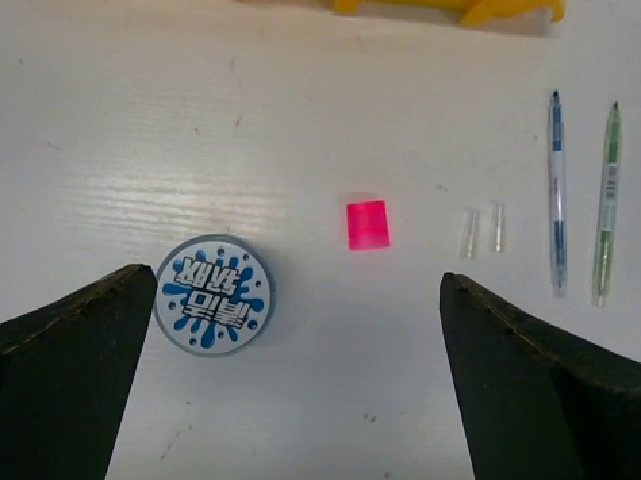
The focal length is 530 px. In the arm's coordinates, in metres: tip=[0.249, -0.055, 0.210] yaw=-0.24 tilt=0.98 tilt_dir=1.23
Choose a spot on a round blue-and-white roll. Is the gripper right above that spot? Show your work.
Round blue-and-white roll: pixel (214, 295)
Where the gripper would land: (267, 275)
Error right in the image ≈ -0.027 m
Error up in the image ≈ -0.011 m
Image right, in the arm's axes = (cos(yaw), sin(yaw)) = (cos(-0.24), sin(-0.24)) = (0.971, -0.238)
Image up, in the arm's axes = (-sin(yaw), cos(yaw)) = (0.238, 0.971)
Move = error right * image right + error up * image up = -0.027 * (0.971, -0.238) + (-0.011) * (0.238, 0.971) = (-0.029, -0.004) m
New position = tip + move = (0.249, -0.055) + (-0.029, -0.004) = (0.220, -0.059) m
Length of the move = sqrt((-0.029)^2 + (-0.004)^2) = 0.029 m
Lined up (within 0.02 m)? 0.029 >= 0.02, so no
